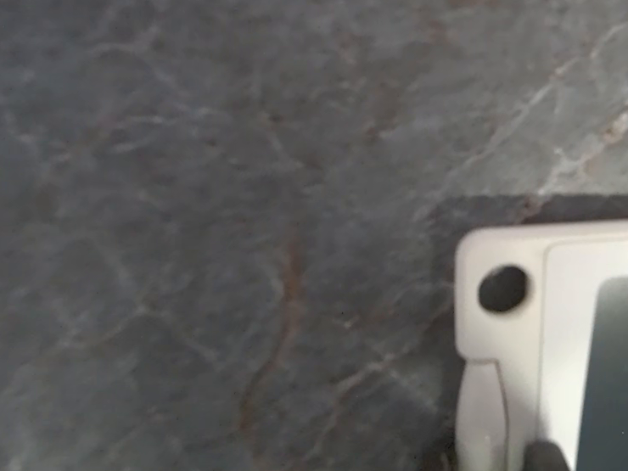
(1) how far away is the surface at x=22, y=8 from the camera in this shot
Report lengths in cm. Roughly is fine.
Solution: 7
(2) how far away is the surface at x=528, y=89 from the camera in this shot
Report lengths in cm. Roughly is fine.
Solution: 7
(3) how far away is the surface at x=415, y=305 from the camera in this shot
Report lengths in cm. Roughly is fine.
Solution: 9
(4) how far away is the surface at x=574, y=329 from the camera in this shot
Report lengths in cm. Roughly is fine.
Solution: 8
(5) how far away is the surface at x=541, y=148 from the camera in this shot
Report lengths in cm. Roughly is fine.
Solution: 7
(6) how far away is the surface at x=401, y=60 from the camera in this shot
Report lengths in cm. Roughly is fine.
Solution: 7
